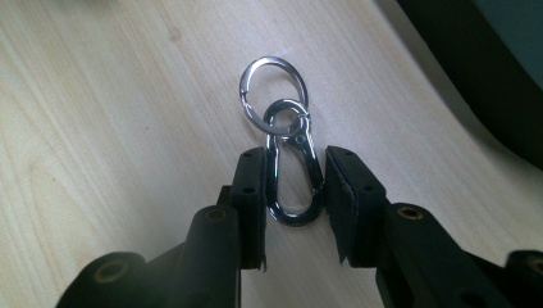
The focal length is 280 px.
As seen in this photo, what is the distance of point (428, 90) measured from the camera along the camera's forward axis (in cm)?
11.3

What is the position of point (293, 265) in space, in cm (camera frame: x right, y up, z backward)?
(0.9, -4.4, -11.0)

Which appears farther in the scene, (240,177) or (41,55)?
(41,55)

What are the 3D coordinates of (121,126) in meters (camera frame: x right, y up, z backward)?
(-0.063, 0.011, -0.117)

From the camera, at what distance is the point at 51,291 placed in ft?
0.371

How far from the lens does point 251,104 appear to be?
11.6 centimetres

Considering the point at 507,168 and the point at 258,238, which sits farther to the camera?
the point at 507,168

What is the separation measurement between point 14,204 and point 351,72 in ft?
0.495

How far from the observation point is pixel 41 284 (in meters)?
0.113

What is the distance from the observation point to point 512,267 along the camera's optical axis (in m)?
0.057

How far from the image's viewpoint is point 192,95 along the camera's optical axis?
0.117 m

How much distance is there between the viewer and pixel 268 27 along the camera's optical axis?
0.118m

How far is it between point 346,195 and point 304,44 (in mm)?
71

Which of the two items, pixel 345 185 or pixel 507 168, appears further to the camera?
pixel 507 168

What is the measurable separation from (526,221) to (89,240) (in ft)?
0.575

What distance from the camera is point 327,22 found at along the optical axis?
0.117 meters

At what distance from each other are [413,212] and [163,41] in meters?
0.115

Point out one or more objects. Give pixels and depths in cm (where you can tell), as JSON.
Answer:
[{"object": "silver split ring", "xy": [273, 94]}, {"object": "silver carabiner clip", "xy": [293, 173], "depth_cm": 10.1}]
